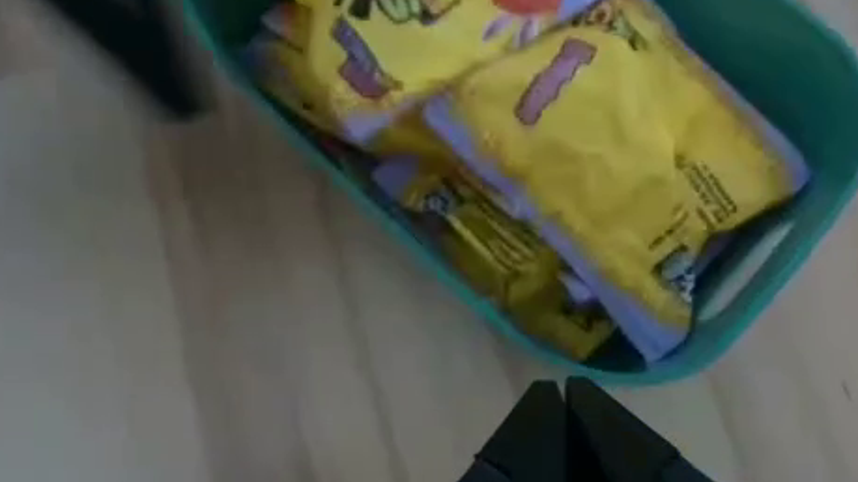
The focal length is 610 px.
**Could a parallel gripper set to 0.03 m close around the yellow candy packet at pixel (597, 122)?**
nope

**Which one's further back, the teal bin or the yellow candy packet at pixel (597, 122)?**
teal bin

